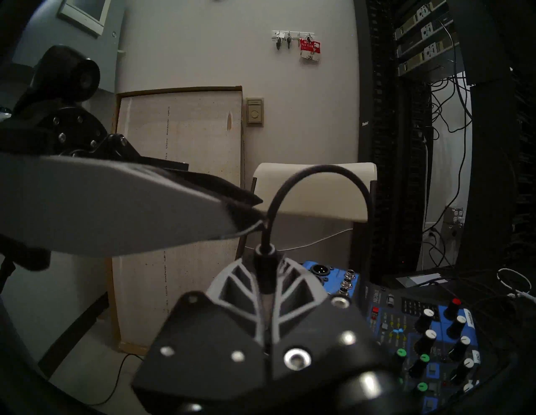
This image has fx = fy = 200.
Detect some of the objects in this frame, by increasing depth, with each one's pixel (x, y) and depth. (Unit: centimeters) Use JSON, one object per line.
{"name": "blue audio mixer", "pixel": [334, 281], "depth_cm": 20.8}
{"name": "white chair", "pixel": [329, 195], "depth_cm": 73.5}
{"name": "red white tag", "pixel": [310, 50], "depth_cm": 91.3}
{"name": "beige wall switch", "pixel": [255, 106], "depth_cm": 96.2}

